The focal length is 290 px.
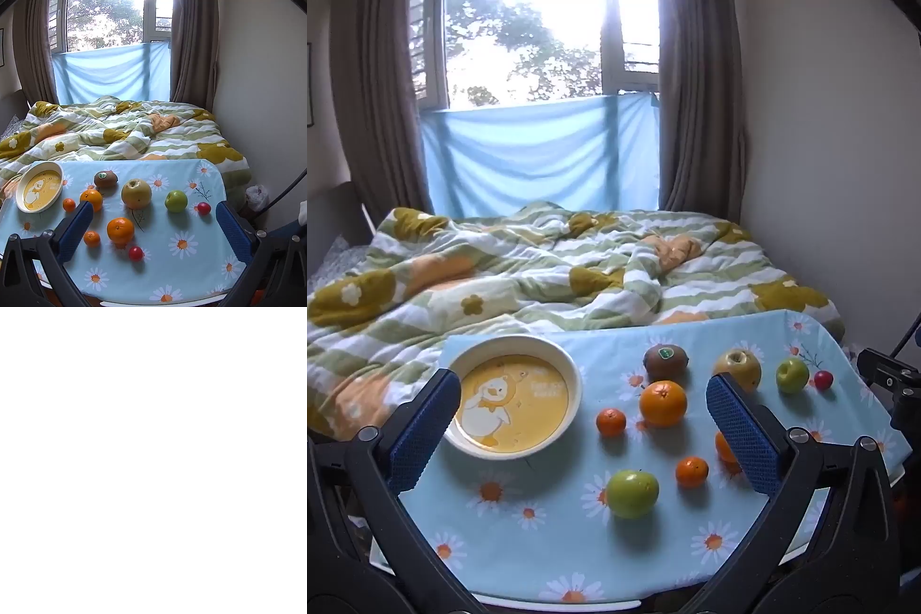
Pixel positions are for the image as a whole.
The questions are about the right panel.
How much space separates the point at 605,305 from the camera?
0.72 m

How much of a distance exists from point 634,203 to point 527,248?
2.808 feet

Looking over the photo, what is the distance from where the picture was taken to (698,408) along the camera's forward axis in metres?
0.36

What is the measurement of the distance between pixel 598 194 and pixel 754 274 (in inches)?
39.68

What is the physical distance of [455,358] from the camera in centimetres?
37.3

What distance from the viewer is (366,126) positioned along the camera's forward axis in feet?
2.74

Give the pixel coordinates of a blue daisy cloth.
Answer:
(539,542)

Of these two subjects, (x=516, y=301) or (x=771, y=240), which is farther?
(x=771, y=240)

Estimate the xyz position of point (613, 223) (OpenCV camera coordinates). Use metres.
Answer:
(0.000, -0.347, 1.190)

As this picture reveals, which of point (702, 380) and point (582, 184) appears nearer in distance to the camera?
point (702, 380)

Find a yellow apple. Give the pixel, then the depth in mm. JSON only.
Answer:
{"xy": [737, 369], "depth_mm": 346}

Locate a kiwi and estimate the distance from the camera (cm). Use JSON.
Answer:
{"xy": [665, 361], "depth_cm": 39.1}

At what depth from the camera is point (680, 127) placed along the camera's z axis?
122.9 centimetres

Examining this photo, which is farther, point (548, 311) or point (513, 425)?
point (548, 311)

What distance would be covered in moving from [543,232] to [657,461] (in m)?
1.02

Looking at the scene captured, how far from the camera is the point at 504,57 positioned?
39.72 inches

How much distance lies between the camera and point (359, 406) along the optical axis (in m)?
0.49

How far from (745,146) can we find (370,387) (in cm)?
178.7

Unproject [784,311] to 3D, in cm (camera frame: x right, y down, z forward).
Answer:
(34.9, 1.6, 52.0)

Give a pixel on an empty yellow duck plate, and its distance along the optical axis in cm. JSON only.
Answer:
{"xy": [512, 394], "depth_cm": 36.8}

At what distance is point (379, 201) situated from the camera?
1111mm
